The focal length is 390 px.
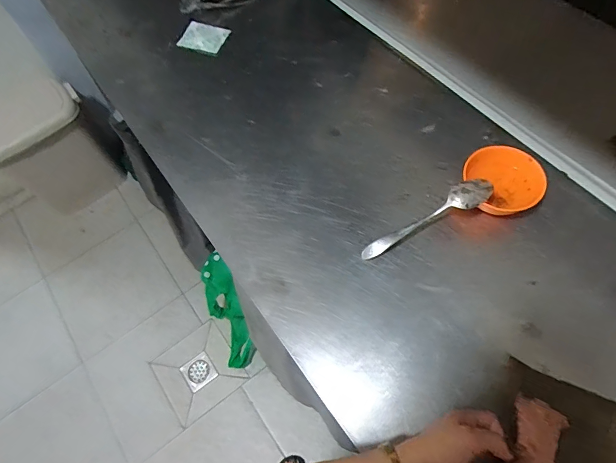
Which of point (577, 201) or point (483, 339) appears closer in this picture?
point (483, 339)

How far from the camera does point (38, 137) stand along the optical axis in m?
1.206

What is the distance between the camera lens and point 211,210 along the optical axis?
56.8cm

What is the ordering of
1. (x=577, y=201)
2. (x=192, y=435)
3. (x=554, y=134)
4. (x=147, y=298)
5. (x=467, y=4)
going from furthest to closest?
(x=147, y=298) → (x=192, y=435) → (x=467, y=4) → (x=554, y=134) → (x=577, y=201)

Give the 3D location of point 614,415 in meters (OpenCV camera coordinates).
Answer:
(0.348, 0.209, 0.439)

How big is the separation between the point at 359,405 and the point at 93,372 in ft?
3.848

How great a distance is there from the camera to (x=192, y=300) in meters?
1.368

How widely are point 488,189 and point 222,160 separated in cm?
39.4

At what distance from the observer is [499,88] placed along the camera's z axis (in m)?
0.698

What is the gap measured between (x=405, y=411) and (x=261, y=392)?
87.6 cm

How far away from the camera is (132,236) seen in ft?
4.902

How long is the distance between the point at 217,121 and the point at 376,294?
15.65 inches

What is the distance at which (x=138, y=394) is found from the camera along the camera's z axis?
1268 millimetres

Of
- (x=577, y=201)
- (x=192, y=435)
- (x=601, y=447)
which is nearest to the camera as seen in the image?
(x=601, y=447)

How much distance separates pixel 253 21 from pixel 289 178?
1.363 feet

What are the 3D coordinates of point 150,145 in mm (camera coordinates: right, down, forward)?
(-264, -145, 647)

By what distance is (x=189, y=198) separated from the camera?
58.2 centimetres

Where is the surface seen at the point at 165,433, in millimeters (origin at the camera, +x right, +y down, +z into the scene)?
(-442, 626, 1200)

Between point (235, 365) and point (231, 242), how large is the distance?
2.756 ft

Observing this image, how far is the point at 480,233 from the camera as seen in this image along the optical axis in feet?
1.795

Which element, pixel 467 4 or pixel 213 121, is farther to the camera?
pixel 467 4

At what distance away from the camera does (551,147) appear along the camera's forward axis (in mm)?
606

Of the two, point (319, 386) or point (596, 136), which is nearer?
point (319, 386)
